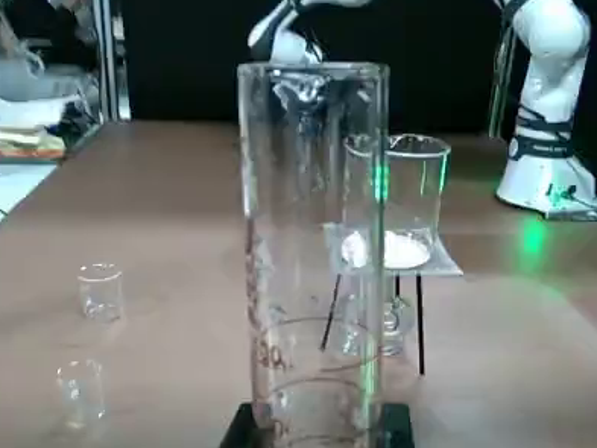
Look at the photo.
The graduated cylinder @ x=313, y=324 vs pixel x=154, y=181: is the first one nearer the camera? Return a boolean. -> true
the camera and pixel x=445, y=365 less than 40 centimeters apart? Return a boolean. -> false
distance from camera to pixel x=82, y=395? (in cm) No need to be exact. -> 57 centimeters
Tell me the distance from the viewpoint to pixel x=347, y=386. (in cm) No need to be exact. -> 13 centimeters
